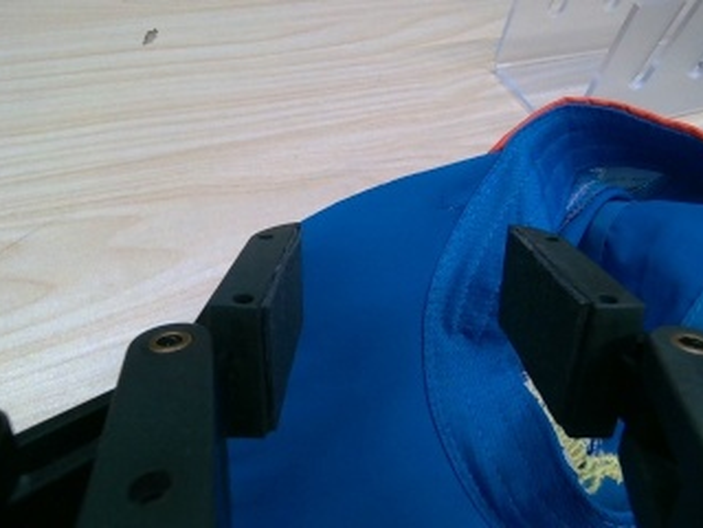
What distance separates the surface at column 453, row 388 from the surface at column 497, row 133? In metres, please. 0.144 m
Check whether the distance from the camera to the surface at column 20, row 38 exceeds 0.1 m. Yes
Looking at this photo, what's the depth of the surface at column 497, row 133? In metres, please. 0.232 m
